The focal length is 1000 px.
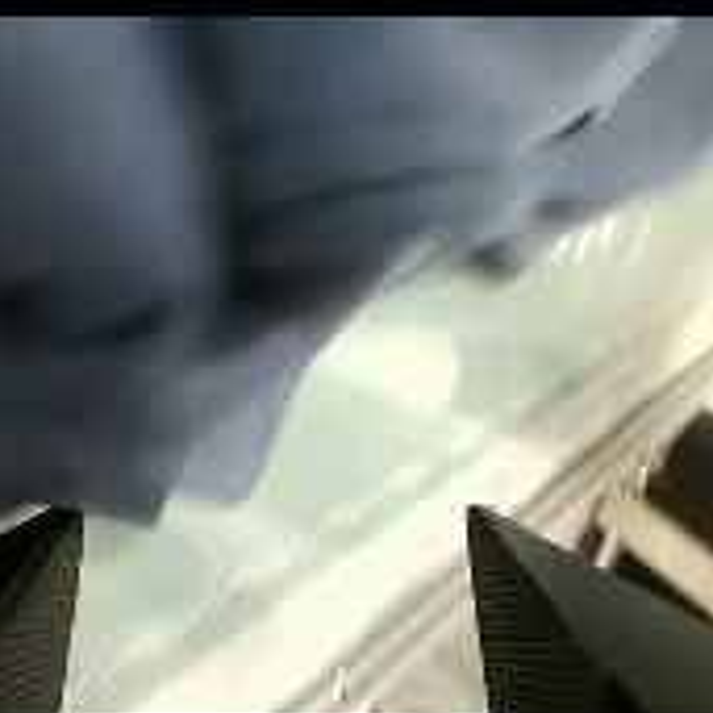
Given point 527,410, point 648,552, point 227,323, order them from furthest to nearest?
point 648,552 > point 527,410 > point 227,323

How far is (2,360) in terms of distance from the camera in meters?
0.144

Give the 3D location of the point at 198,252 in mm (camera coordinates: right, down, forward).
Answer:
(-27, -18, 168)

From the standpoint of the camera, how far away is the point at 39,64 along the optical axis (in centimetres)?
12.7

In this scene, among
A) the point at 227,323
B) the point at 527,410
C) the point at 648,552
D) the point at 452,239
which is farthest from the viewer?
the point at 648,552

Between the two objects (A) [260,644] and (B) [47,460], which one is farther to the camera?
(A) [260,644]

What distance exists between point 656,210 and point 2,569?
295 millimetres

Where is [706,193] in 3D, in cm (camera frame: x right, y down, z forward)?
(13.0, -6.0, 38.5)

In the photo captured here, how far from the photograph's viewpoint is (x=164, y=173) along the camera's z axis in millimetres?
153

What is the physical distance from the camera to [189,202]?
16.1 cm

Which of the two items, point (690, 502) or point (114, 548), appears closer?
point (114, 548)

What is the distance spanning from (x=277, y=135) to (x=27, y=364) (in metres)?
0.058

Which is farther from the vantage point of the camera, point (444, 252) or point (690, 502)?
point (690, 502)

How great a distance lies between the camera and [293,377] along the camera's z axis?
0.692ft

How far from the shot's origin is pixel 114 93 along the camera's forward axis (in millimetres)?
139

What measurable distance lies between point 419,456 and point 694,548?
0.879 feet

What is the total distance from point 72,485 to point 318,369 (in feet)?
0.218

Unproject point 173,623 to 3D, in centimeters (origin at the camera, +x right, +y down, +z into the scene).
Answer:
(-4.0, 5.9, 21.7)

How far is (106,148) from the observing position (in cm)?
14.2

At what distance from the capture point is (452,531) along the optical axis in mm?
332

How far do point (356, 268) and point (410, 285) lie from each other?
1.05 inches

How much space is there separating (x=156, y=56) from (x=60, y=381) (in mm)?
52

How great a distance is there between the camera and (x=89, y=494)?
174mm
